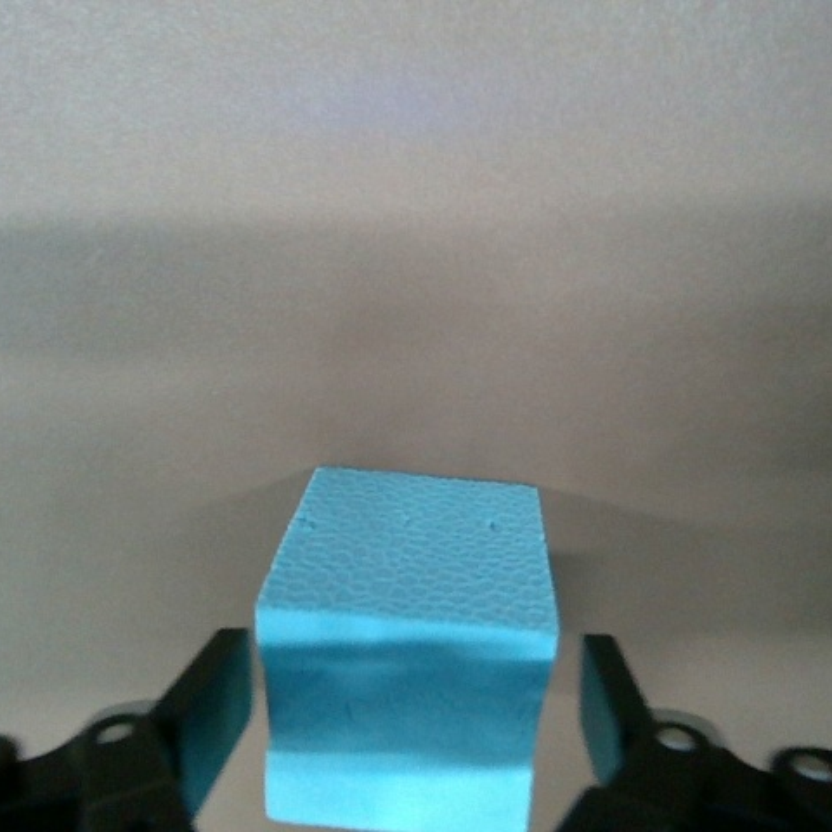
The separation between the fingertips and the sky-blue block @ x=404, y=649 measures 4 centimeters.
